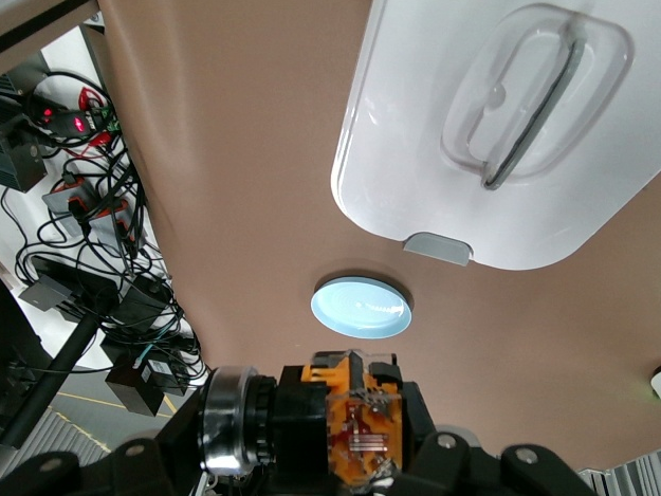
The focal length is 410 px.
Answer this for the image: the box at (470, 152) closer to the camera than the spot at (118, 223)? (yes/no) Yes
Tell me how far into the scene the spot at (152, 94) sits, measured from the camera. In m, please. 0.503m
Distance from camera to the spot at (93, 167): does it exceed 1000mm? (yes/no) No
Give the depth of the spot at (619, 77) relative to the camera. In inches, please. 10.1in
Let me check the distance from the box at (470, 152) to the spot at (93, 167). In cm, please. 57.1cm
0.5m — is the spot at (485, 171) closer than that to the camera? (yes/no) Yes
